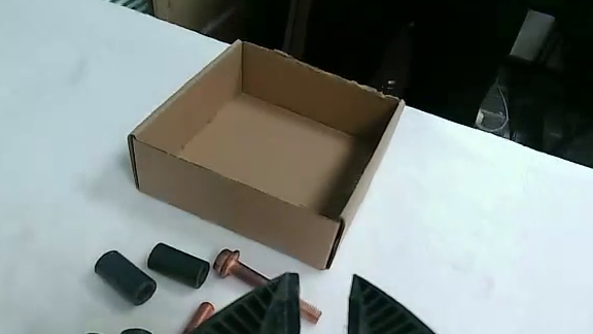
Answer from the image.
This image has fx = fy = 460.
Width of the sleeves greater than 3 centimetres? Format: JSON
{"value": false}
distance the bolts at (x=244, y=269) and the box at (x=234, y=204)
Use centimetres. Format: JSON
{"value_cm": 4.2}
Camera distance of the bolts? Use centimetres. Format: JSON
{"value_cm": 29.6}
